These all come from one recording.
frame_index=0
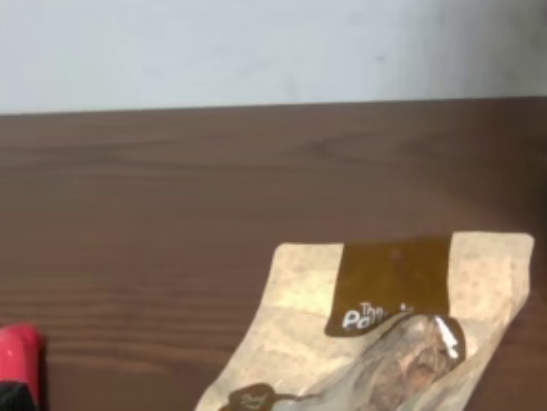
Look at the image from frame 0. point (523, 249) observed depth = 12.1 inches
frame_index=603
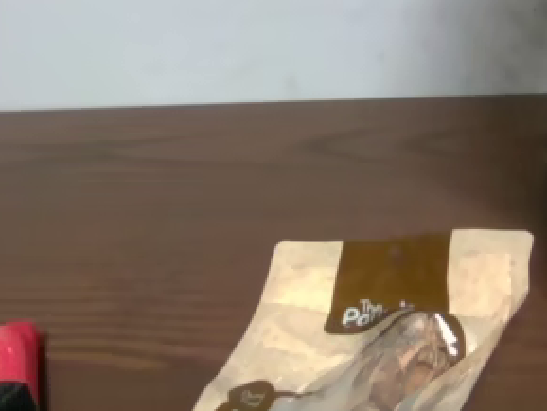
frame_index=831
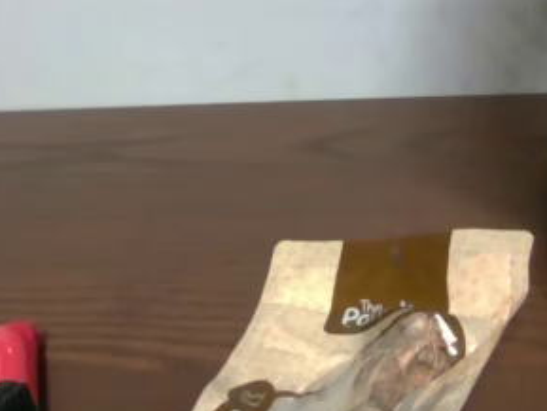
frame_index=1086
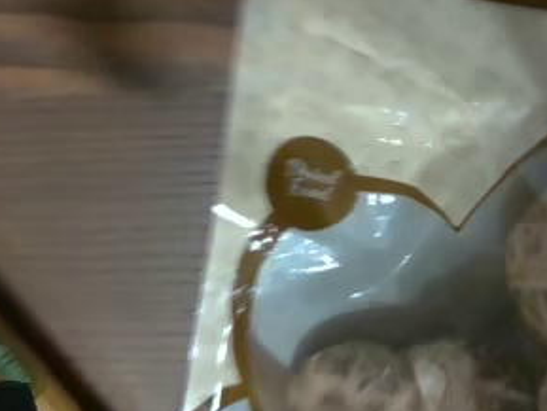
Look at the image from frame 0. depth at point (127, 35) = 24.1 inches
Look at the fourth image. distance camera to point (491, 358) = 5.4 inches
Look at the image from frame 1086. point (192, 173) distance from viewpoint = 6.4 inches
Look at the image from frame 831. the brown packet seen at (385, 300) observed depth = 13.5 inches
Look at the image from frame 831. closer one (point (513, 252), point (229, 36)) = point (513, 252)
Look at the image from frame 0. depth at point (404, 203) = 17.8 inches
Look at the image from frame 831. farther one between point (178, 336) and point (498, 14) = point (498, 14)
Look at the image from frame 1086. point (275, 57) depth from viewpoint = 5.7 inches
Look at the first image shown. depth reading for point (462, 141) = 20.7 inches
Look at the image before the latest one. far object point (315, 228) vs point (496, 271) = point (315, 228)
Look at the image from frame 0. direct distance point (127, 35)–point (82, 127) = 4.0 inches
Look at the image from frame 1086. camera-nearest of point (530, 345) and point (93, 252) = point (530, 345)
